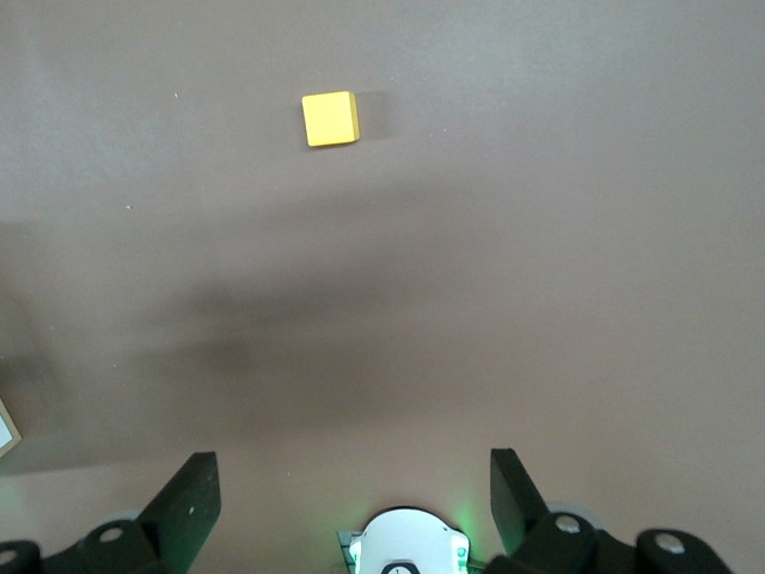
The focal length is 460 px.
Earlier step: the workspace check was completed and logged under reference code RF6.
> What is the depth value of the block located at (331, 118)?
Approximately 48.4 cm.
> What left-right shift would put the TCP in line with the block located at (331, 118)?
Looks like 4.2 cm to the left.
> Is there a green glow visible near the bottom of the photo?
Yes, a green glow is visible near the bottom of the photo.
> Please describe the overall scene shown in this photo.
A small yellow block rests on a plain, greyish-brown surface marked by soft shadows. Two black gripper fingers reach in from the bottom edge, with a rounded white device emitting a green glow between them. Part of a pale object with a tan border is visible at the left edge.
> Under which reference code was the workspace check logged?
The workspace check was logged under reference code RF6.
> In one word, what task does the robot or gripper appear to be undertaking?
Grasping
